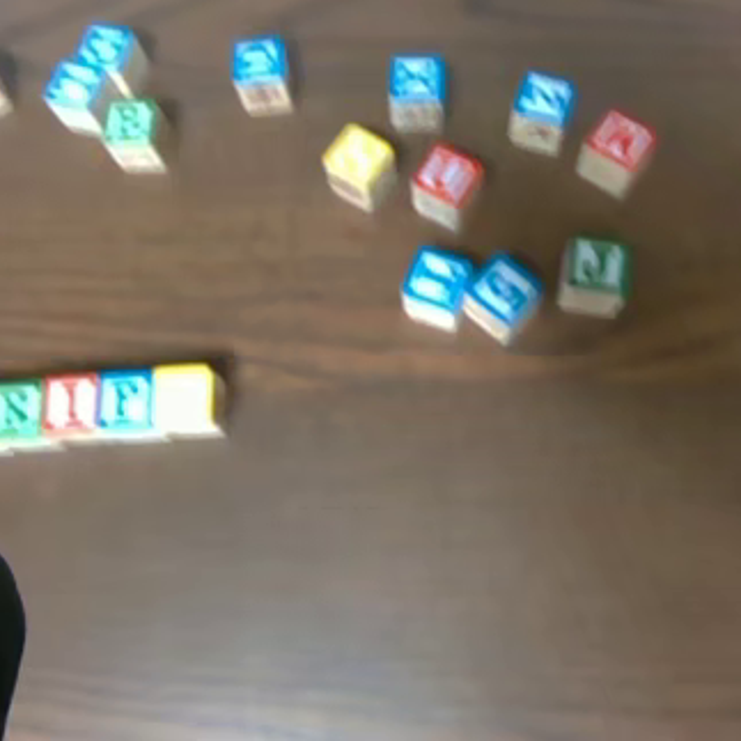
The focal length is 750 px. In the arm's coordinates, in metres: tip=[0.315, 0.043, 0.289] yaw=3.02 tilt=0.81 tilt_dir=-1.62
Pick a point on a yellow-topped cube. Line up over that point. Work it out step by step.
Yellow-topped cube: pixel (359, 157)
Where the gripper would land: (421, 615)
Gap right in the picture ≈ -0.030 m
Gap up in the picture ≈ 0.242 m
Picture right, in the arm's axes = (cos(yaw), sin(yaw)) = (cos(3.02), sin(3.02)) = (-0.993, 0.121)
Picture up, in the arm's axes = (-sin(yaw), cos(yaw)) = (-0.121, -0.993)
Move = gap right * picture right + gap up * picture up = -0.030 * (-0.993, 0.121) + 0.242 * (-0.121, -0.993) = (0.001, -0.244) m
New position = tip + move = (0.315, 0.043) + (0.001, -0.244) = (0.316, -0.201) m
Distance to move = sqrt(0.001^2 + (-0.244)^2) = 0.244 m
Lined up before moving (within 0.02 m)? 0.244 >= 0.02, so no
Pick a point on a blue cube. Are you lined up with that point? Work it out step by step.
Blue cube: pixel (439, 274)
Where the gripper would land: (421, 615)
Gap right in the picture ≈ 0.014 m
Gap up in the picture ≈ 0.169 m
Picture right, in the arm's axes = (cos(yaw), sin(yaw)) = (cos(3.02), sin(3.02)) = (-0.993, 0.121)
Picture up, in the arm's axes = (-sin(yaw), cos(yaw)) = (-0.121, -0.993)
Move = gap right * picture right + gap up * picture up = 0.014 * (-0.993, 0.121) + 0.169 * (-0.121, -0.993) = (-0.034, -0.166) m
New position = tip + move = (0.315, 0.043) + (-0.034, -0.166) = (0.281, -0.123) m
Distance to move = sqrt((-0.034)^2 + (-0.166)^2) = 0.169 m
Lined up (within 0.02 m)? 0.169 >= 0.02, so no
